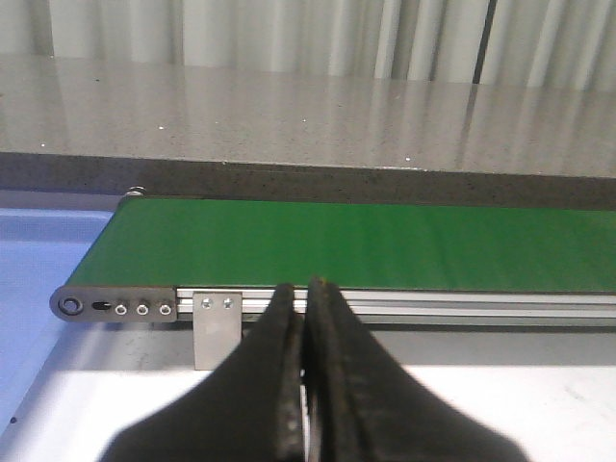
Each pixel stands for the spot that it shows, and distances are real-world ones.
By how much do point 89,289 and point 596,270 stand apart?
0.380 metres

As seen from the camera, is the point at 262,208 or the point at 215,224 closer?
the point at 215,224

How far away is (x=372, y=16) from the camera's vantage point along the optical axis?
1.072 meters

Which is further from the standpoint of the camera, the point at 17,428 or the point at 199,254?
the point at 199,254

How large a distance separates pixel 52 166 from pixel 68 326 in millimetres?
211

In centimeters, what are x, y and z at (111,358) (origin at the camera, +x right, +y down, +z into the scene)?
(-14.6, 11.0, 35.1)

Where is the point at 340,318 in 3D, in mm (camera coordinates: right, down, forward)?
(7, 23, 98)

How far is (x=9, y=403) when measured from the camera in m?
0.298

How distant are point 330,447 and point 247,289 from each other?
258 millimetres

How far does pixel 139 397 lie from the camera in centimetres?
32.0

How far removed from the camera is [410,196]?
1.723 feet

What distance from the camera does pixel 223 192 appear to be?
50.7 cm

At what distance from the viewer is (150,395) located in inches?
12.71

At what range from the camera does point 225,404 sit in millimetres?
66

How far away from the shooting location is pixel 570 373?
0.371m

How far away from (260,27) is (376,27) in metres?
0.263

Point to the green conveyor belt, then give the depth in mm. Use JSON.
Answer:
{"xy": [385, 245], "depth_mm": 396}

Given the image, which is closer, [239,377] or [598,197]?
[239,377]
